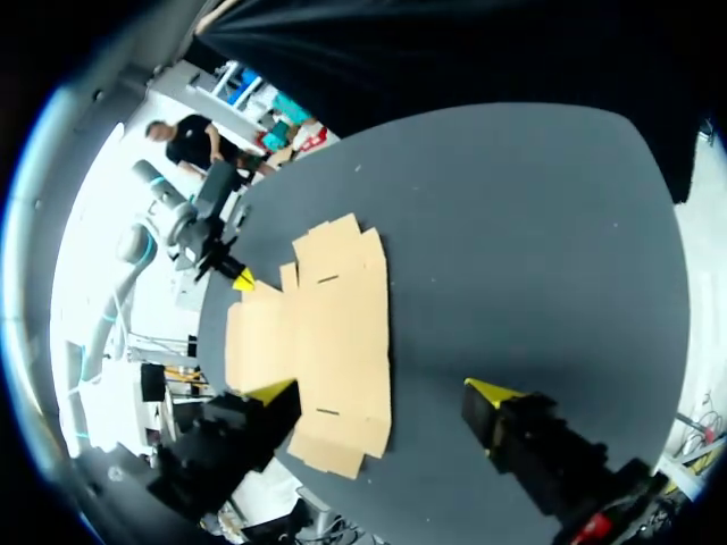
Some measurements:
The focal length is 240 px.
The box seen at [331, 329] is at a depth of 33cm.
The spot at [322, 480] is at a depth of 27cm.
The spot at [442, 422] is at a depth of 22cm.
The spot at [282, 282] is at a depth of 43cm.
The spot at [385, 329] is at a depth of 28cm.
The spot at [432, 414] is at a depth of 22cm.
